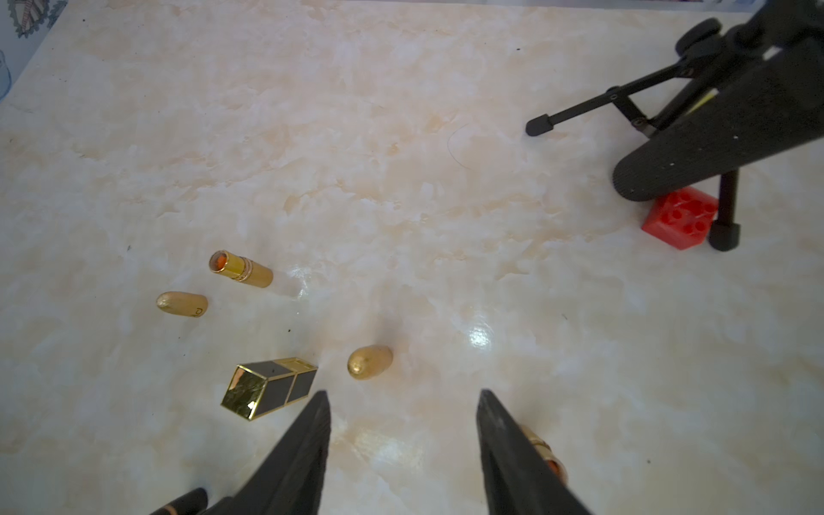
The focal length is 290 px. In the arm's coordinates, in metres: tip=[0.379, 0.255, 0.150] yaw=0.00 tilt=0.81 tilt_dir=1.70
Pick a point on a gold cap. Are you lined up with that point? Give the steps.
Gold cap: pixel (178, 303)
Going straight down, the gripper lands at: (426, 378)
Error right in the image ~ -0.205 m
Error up in the image ~ 0.052 m
Image right, in the arm's axes = (cos(yaw), sin(yaw)) = (cos(0.00), sin(0.00)) = (1.000, 0.000)
Image up, in the arm's axes = (-sin(yaw), cos(yaw)) = (0.000, 1.000)
Move = error right * image right + error up * image up = -0.205 * (1.000, 0.000) + 0.052 * (0.000, 1.000) = (-0.205, 0.052) m
New position = tip + move = (0.379, 0.255) + (-0.205, 0.052) = (0.174, 0.307) m
Length of the move = sqrt((-0.205)**2 + 0.052**2) = 0.211 m
Lined up (within 0.02 m)? 0.211 >= 0.02, so no
